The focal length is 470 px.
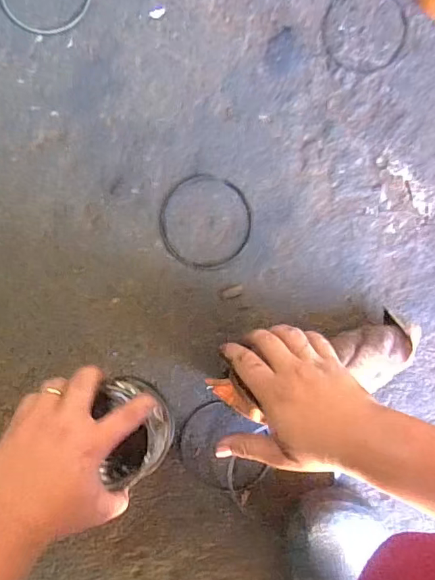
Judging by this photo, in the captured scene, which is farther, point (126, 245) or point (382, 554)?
point (126, 245)

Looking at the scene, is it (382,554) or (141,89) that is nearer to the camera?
(382,554)

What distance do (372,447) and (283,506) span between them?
0.549 ft

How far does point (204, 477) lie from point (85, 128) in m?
0.397

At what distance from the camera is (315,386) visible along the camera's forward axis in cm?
38.9

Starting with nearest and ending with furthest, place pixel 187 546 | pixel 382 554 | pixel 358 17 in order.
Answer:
pixel 382 554
pixel 187 546
pixel 358 17

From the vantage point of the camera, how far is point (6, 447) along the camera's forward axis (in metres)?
0.344

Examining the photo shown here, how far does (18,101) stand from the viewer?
52.4 centimetres

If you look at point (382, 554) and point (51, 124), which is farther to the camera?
point (51, 124)

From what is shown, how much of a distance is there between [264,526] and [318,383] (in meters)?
0.203

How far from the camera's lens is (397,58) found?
0.535 metres

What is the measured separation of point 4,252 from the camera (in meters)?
0.508

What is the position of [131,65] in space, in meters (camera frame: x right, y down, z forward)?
(-0.091, -0.232, 0.530)

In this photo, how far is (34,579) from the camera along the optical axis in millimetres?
490

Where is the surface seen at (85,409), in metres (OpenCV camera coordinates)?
(-0.108, 0.098, 0.371)

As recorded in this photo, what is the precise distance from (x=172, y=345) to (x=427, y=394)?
28.3 cm

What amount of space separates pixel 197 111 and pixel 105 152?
0.349ft

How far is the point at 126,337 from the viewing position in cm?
50.3

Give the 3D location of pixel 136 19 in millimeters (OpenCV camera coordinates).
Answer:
(-86, -279, 534)

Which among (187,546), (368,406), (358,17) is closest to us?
(368,406)

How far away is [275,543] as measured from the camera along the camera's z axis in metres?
0.481

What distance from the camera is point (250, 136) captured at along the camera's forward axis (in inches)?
20.77

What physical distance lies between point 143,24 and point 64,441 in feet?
1.431
